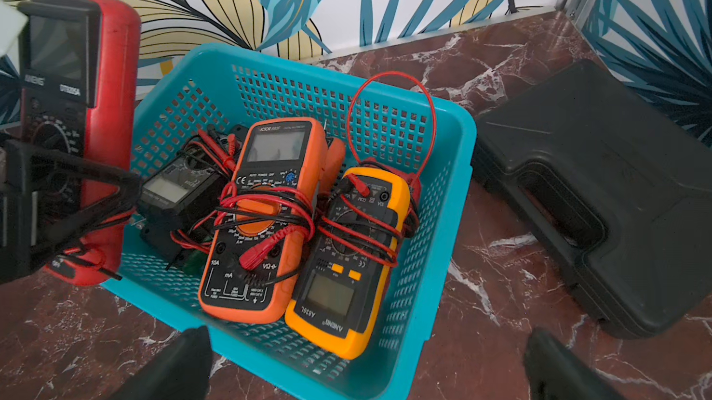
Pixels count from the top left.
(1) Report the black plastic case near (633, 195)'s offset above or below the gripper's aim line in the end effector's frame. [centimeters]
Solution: The up/down move of the end effector in its own frame that lines it up with the black plastic case near (633, 195) is 7.7 centimeters down.
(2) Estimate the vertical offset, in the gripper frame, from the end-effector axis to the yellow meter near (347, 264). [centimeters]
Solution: For the arm to point straight at the yellow meter near (347, 264), its up/down shift in the end effector's frame is 10.2 centimeters down.
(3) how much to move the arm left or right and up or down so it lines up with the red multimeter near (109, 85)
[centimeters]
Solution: To face the red multimeter near (109, 85) head-on, the hand should translate 16.8 centimeters left and 3.3 centimeters up.
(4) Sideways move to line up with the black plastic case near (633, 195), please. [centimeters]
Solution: Laterally, the black plastic case near (633, 195) lies away from the gripper tips by 25.4 centimeters right.
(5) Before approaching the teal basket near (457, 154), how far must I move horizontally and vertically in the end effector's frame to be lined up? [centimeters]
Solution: To center the teal basket near (457, 154) on the tool axis, the gripper moves 8.6 centimeters right and 4.1 centimeters down.
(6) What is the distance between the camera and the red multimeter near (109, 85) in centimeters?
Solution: The distance between the lens and the red multimeter near (109, 85) is 21.4 centimeters.
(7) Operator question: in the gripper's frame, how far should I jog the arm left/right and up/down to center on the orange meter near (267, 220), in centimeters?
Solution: The sideways and vertical offset from the gripper's axis to the orange meter near (267, 220) is 8.0 centimeters left and 7.4 centimeters down.
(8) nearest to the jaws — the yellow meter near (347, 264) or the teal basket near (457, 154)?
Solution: The jaws are nearer to one of the yellow meter near (347, 264) and the teal basket near (457, 154), namely the yellow meter.
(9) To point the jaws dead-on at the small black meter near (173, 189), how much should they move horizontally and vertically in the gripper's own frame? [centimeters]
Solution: To line the gripper up with the small black meter near (173, 189) in its own frame, it should move 19.3 centimeters left and 8.5 centimeters down.
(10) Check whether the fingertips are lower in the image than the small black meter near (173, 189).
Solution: Yes.
